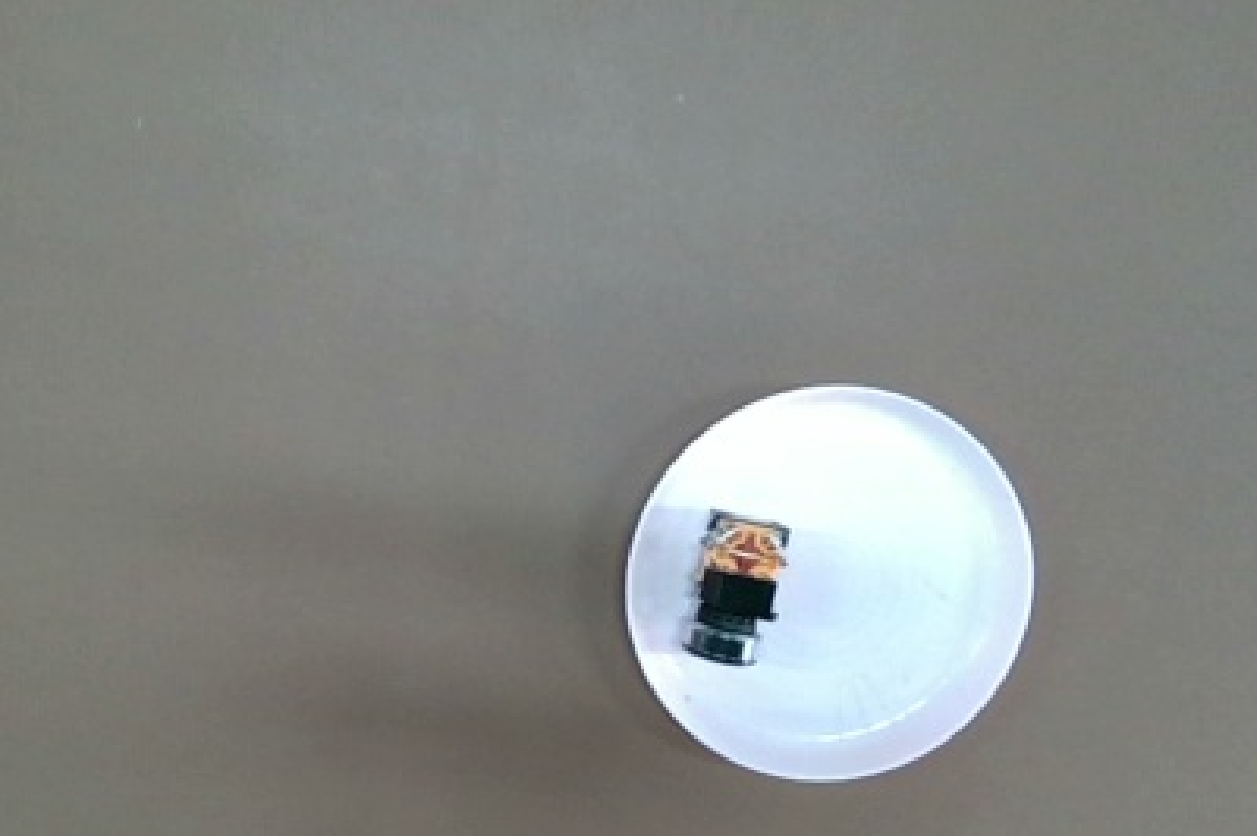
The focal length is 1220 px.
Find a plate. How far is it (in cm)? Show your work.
Location: (903, 589)
Endpoints: (626, 584), (1032, 584)
Size in pixels = 1032 - 626 = 406 px
Real size ≈ 18.6 cm
Distance = focal length · real size / size in pixels = 1220 · 18.6 / 406 = 55.9 cm
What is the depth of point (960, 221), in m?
0.54
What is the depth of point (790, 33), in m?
0.53
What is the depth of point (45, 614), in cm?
58.9
